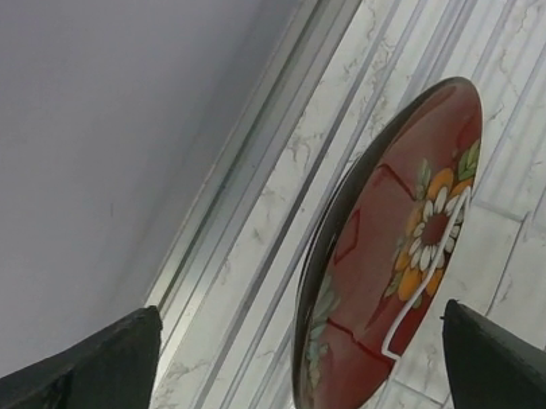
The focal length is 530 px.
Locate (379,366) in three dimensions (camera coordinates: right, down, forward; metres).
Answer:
(0.052, 0.079, 0.249)

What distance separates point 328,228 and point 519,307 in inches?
6.59

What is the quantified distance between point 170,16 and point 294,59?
122 mm

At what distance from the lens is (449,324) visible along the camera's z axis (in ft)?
0.45

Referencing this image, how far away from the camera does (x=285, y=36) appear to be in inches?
15.12

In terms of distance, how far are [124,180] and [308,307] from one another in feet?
0.52

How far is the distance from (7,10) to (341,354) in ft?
0.57

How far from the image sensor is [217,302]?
12.78 inches

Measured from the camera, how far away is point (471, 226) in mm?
301

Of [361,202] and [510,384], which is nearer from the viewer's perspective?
[510,384]

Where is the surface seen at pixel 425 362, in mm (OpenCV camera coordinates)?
(87, 90, 289)

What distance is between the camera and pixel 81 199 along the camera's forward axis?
267 millimetres

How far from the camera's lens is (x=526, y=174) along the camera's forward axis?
0.30 meters

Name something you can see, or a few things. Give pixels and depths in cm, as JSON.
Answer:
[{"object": "red plate", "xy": [386, 252], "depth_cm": 21.5}]

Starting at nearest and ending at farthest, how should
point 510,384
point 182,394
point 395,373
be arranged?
1. point 510,384
2. point 395,373
3. point 182,394

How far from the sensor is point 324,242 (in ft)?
0.59

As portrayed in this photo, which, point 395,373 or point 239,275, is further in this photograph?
point 239,275

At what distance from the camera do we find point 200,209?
1.193 ft
